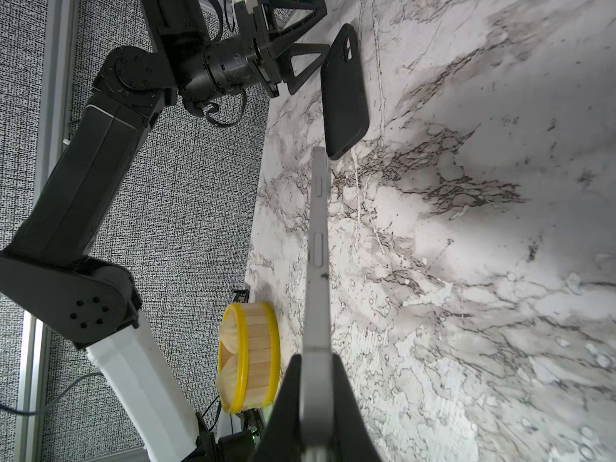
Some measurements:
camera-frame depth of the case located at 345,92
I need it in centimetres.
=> About 31.0 centimetres
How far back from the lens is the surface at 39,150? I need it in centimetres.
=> About 49.2 centimetres
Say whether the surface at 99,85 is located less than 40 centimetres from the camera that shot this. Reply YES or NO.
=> YES
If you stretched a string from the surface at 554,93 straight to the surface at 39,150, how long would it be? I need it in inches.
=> About 28.7 inches
